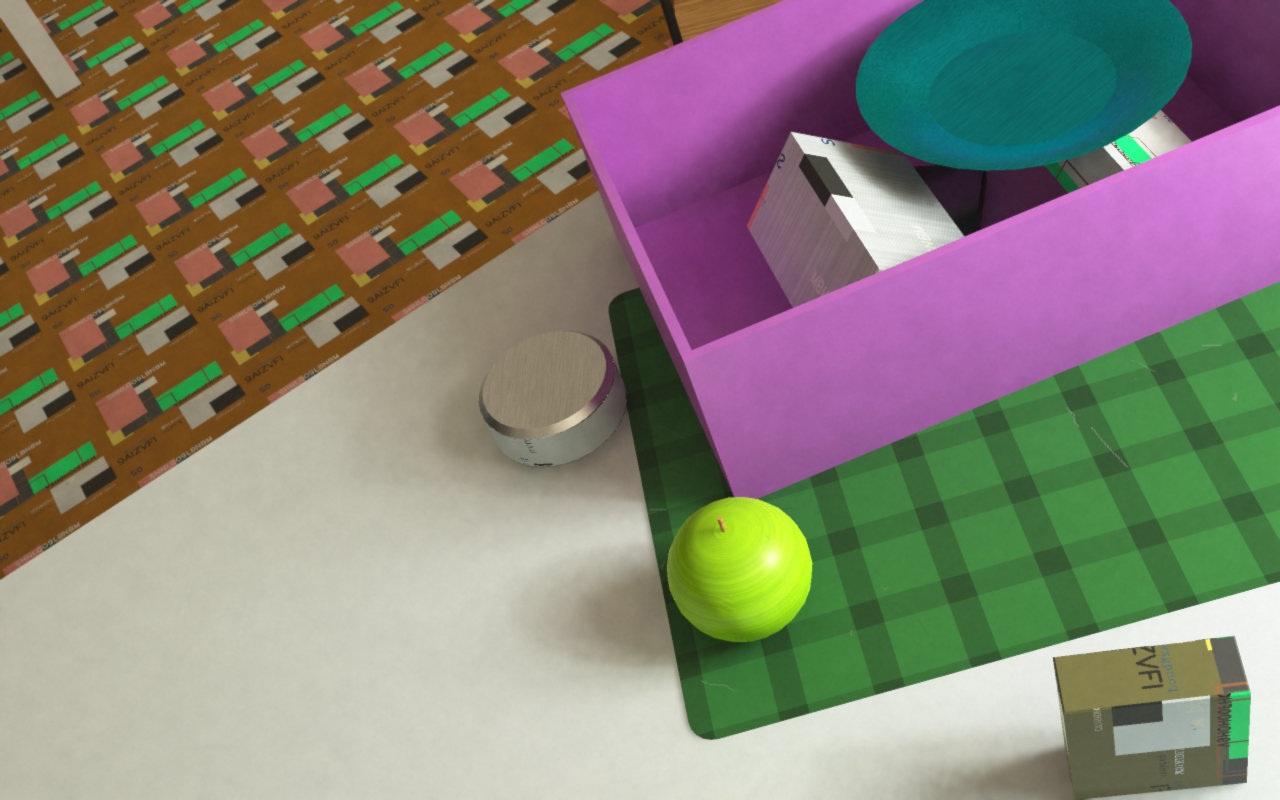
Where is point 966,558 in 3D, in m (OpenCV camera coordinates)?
(0.167, 0.081, 0.756)

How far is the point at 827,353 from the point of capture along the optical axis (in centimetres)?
75.7

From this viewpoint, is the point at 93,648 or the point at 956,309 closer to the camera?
the point at 956,309

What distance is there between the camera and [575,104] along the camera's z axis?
0.903 metres

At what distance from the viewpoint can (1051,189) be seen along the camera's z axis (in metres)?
0.910

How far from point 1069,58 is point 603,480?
1.200ft

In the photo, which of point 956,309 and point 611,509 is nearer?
point 956,309

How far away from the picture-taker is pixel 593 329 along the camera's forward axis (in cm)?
94.7

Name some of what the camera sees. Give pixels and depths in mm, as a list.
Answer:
- plate (1020,78): 860 mm

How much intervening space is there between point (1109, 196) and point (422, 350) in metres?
0.454

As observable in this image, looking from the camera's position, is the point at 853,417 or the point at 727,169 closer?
the point at 853,417

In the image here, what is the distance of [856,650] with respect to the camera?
2.423 ft

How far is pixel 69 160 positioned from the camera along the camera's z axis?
2.594 metres

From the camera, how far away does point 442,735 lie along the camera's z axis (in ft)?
2.541

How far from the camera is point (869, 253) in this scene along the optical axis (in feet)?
2.531

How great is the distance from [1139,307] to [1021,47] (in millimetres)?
183

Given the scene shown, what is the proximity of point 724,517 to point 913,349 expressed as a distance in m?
0.138

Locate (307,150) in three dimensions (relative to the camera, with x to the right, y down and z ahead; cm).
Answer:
(-54.1, -40.6, 240.8)
